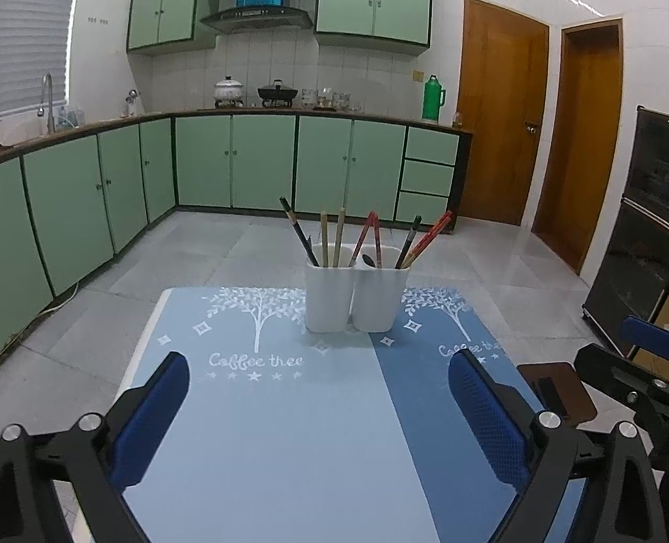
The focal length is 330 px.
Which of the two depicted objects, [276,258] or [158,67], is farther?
[158,67]

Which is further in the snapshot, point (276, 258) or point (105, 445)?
point (276, 258)

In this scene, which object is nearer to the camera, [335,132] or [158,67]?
[335,132]

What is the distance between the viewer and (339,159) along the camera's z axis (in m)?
2.115

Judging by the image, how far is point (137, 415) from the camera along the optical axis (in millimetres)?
73

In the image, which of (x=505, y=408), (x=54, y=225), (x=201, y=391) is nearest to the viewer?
(x=505, y=408)

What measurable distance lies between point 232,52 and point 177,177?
1191 millimetres

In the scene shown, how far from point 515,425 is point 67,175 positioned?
5.583 feet

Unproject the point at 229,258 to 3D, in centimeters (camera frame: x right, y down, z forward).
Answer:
(-58.6, -6.9, 174.4)

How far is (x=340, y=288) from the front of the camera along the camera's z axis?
18.25 inches

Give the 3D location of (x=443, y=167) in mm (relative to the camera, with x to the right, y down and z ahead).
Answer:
(766, -722, 2091)

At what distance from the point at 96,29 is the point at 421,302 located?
2694mm

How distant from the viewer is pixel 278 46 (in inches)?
85.15

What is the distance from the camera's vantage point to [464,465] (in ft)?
1.010

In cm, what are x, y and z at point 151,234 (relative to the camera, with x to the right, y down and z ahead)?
(-124.3, -24.3, 193.4)

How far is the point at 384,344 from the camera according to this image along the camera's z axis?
1.617ft

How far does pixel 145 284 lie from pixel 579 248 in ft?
9.931

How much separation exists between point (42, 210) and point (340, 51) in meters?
2.370

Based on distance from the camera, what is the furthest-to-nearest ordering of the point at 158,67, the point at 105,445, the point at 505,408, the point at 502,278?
the point at 158,67 > the point at 502,278 > the point at 505,408 > the point at 105,445

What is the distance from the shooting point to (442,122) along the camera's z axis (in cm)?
238.6

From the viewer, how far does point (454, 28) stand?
1994mm

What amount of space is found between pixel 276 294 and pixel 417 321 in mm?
257

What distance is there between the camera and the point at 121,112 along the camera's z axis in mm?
1973
